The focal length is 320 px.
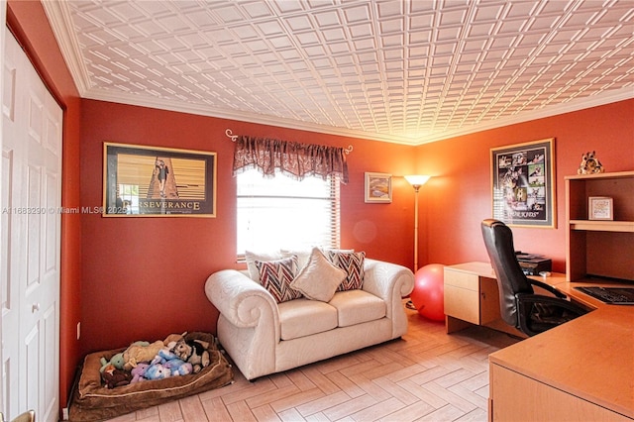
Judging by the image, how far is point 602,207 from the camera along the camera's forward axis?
2.60 metres

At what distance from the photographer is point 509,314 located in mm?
2260

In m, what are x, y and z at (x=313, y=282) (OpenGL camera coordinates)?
(-0.03, -0.67, -2.96)

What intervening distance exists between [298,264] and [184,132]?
5.64 feet

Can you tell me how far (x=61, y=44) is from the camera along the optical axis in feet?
5.88

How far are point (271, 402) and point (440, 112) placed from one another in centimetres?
307

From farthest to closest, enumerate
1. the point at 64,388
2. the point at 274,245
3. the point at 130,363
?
the point at 274,245 > the point at 130,363 > the point at 64,388

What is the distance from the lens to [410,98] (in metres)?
2.91

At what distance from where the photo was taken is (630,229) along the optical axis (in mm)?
2311

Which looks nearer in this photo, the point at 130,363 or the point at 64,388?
the point at 64,388

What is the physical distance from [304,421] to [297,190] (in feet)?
7.77

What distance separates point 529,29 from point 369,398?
253cm

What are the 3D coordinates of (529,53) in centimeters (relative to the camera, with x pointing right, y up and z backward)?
(139, 103, -207)

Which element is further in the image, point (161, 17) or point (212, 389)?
point (212, 389)

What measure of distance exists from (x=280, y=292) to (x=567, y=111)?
323 cm

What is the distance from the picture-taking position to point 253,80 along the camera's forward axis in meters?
2.50

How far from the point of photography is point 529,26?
1746mm

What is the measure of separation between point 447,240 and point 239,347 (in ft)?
9.63

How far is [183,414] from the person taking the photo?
2.08 m

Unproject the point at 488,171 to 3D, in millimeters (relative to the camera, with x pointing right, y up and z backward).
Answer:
(2005, 457, -3695)

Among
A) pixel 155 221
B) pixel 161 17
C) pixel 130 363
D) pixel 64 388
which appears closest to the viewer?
pixel 161 17

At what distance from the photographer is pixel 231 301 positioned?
2395 mm
